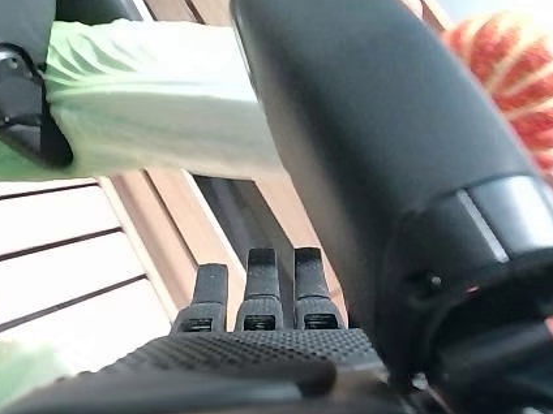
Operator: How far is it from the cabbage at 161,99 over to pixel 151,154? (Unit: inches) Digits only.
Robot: 1.3
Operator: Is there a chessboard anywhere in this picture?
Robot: No, there is no chessboard in view.
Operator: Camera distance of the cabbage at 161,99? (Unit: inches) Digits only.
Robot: 8.3
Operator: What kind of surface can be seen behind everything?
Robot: Slatted wood with dark gaps
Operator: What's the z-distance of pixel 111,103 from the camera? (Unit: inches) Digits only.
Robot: 8.6
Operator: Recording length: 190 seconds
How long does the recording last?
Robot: 190 seconds
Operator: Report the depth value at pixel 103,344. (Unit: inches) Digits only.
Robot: 17.4
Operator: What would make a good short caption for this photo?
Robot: Black robot hand near pale green produce
